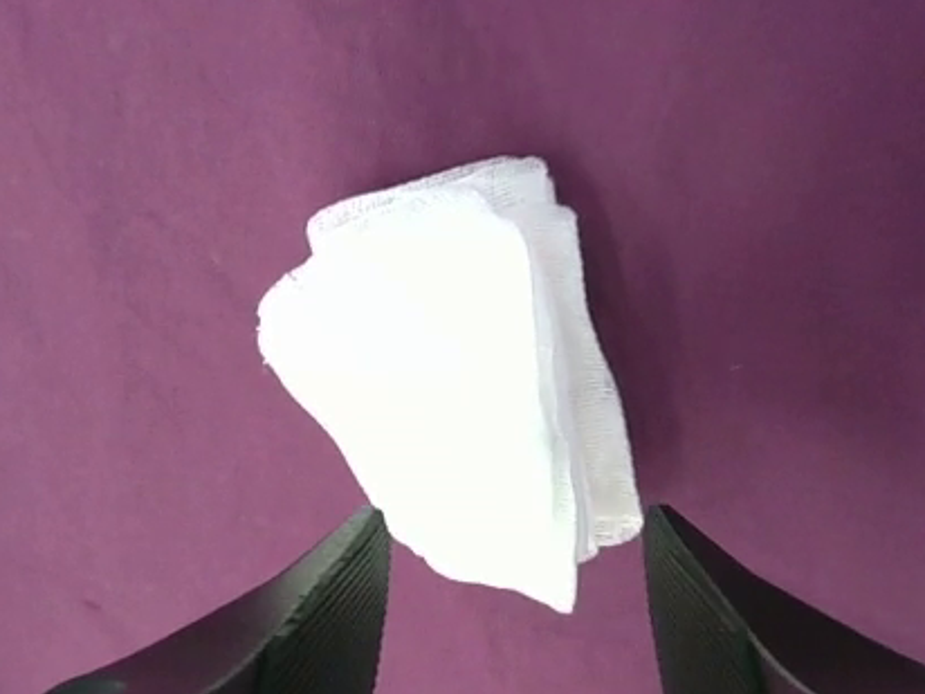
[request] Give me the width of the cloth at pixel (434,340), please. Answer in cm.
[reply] About 5.5 centimeters across.
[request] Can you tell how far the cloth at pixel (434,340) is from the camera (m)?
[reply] Approximately 0.155 meters.
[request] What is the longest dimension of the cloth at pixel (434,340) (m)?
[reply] 0.078 meters, roughly.
